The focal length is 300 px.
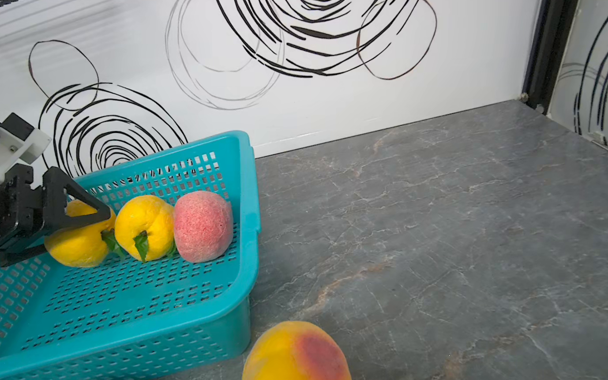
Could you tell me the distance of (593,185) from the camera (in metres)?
0.341

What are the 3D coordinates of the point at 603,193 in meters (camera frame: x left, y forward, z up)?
(-0.298, 0.330, -0.003)

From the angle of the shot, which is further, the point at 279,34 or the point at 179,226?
the point at 279,34

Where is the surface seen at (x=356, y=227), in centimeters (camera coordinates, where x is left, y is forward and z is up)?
(-6.0, 35.5, -4.2)

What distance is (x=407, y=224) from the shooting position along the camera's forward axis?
1.132 feet

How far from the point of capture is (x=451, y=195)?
0.370 metres

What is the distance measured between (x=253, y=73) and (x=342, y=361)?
448mm

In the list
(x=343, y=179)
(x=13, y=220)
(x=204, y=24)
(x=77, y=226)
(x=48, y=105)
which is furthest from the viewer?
(x=48, y=105)

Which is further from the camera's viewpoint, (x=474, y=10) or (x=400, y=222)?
(x=474, y=10)

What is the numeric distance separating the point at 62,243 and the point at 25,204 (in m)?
0.064

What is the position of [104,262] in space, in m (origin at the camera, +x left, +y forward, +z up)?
(0.280, 0.386, -0.094)

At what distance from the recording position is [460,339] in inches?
9.49

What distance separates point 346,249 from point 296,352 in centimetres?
16.7

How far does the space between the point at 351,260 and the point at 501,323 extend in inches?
5.13

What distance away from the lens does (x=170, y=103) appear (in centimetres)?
52.9

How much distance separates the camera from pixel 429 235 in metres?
0.326

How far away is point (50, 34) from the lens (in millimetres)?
462

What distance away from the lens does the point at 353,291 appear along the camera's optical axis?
0.289 m

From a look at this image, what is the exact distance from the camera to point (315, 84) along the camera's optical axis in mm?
527

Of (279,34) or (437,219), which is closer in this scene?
(437,219)

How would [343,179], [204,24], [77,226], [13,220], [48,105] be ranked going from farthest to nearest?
[48,105] > [204,24] > [343,179] > [77,226] > [13,220]

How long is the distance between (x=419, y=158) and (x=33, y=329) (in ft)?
1.757

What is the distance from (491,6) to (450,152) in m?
0.230
